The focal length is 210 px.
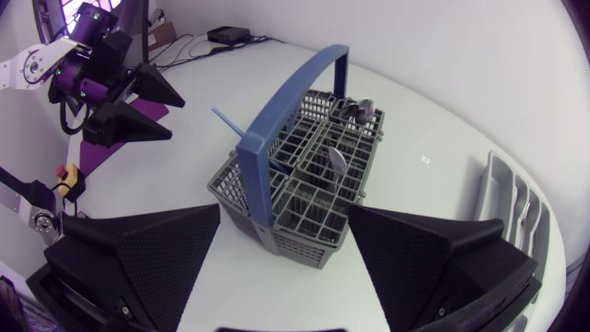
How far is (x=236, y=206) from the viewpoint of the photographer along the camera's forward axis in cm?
20.5

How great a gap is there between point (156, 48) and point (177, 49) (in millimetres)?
1014

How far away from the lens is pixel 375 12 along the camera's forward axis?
47.4 centimetres

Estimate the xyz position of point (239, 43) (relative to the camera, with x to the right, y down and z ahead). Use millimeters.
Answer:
(-216, -510, 844)

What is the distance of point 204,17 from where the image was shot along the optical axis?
112.2cm

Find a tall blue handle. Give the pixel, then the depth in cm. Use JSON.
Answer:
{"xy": [295, 92], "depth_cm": 14.5}

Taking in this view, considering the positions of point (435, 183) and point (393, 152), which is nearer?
point (435, 183)

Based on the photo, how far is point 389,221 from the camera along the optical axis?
0.067 metres

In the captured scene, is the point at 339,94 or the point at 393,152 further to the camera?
the point at 393,152

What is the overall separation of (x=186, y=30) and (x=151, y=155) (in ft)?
5.121

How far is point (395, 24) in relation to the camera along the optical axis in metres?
0.457

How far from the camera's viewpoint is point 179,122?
0.485 meters

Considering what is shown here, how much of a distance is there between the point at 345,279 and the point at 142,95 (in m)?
0.388

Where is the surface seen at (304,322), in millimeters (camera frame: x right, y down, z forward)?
(23, 213, 205)

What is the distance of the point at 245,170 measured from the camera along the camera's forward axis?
13.6 centimetres

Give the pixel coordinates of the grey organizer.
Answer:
(506, 207)

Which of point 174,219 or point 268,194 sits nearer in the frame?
point 174,219

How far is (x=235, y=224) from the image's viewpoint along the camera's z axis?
0.288 m

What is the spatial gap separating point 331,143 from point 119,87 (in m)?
0.271
